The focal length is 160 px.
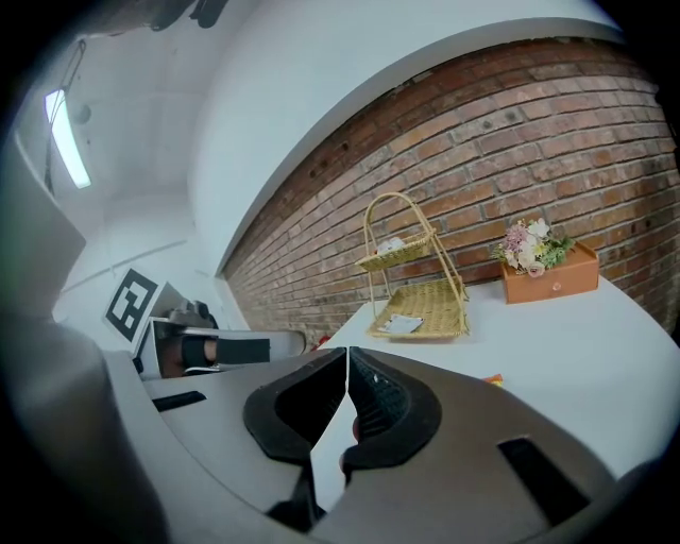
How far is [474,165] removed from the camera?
0.333 metres

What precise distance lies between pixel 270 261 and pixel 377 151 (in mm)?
975

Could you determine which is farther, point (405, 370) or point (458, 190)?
point (458, 190)

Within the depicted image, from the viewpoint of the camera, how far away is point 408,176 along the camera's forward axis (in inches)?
17.75

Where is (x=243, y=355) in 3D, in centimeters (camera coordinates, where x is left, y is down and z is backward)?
(8.1, 6.6, -10.4)

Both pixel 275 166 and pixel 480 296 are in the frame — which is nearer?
pixel 480 296

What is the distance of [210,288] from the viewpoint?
6.635 feet

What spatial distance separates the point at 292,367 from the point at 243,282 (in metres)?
1.901

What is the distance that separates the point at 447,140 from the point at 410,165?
0.450ft

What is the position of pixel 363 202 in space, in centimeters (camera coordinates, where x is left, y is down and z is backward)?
(-6.0, -25.7, -56.8)

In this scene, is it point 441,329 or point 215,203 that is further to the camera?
point 215,203

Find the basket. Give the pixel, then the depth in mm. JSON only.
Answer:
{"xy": [425, 302], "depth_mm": 454}

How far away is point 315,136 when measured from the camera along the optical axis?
472 mm

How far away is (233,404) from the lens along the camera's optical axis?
4.2 cm

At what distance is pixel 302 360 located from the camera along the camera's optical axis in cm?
8.9

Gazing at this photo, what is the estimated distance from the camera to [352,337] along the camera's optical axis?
1.576ft

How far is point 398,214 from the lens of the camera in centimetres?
51.3

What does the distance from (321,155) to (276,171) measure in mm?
201
